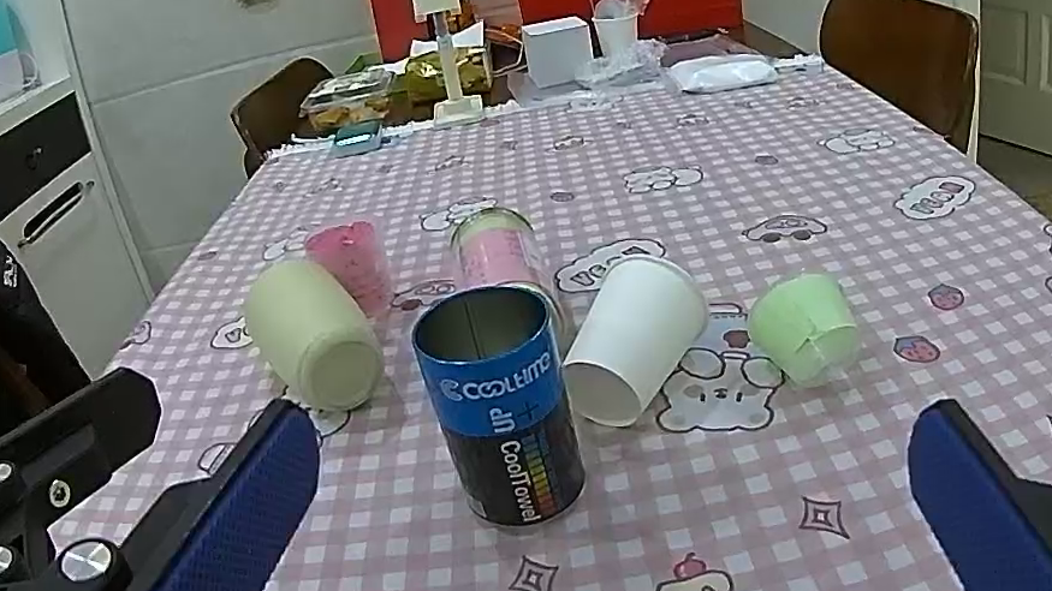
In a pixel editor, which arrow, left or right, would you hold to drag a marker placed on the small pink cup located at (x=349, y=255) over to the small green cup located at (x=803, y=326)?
right
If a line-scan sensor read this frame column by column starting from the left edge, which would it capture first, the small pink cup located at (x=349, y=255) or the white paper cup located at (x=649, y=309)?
the small pink cup
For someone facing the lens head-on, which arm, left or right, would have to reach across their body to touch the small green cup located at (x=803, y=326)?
right
